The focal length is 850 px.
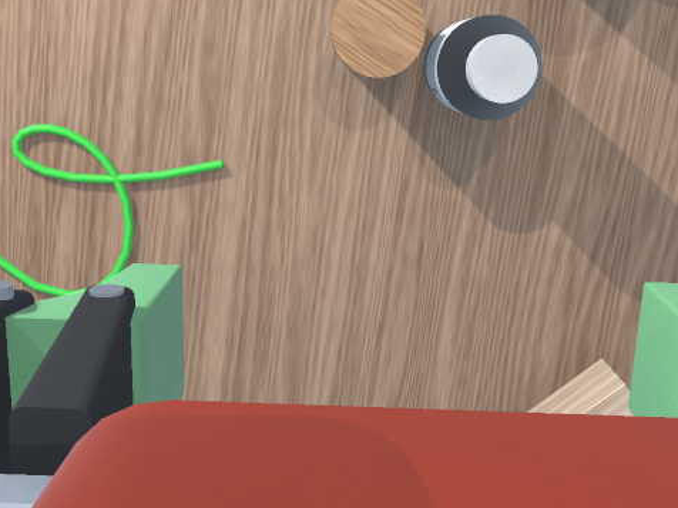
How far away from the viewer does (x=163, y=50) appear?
0.469m

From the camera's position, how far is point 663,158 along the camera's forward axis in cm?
48.6

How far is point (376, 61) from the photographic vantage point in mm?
412

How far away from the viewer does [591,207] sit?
0.491m

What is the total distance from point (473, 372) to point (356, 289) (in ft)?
0.291

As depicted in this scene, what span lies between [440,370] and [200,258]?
159 mm

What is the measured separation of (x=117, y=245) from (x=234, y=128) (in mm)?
96

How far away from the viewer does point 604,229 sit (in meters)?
0.495

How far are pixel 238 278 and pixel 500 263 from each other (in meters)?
0.155

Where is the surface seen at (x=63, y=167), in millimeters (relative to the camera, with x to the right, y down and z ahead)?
(-156, -49, 483)

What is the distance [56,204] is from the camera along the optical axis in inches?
19.19

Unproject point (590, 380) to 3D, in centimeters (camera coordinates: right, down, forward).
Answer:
(14.9, 7.5, 50.0)

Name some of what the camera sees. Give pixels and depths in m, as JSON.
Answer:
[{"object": "bottle", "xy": [483, 67], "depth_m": 0.373}, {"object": "cylinder", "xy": [378, 33], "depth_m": 0.409}]

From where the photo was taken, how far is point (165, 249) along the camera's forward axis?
49.4cm

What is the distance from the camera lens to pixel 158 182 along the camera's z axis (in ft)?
1.592
